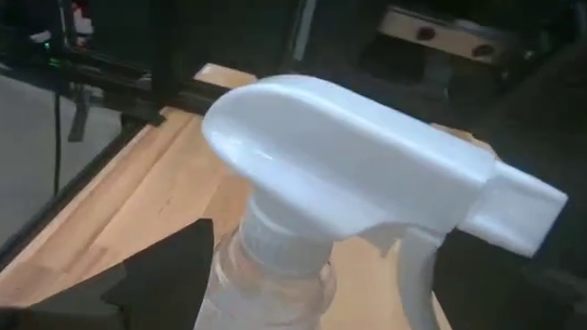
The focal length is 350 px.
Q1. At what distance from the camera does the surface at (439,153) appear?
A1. 8.3 cm

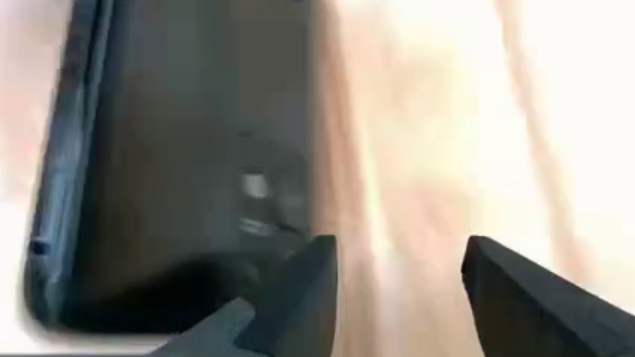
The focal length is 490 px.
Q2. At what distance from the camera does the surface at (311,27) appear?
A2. 16.3 cm

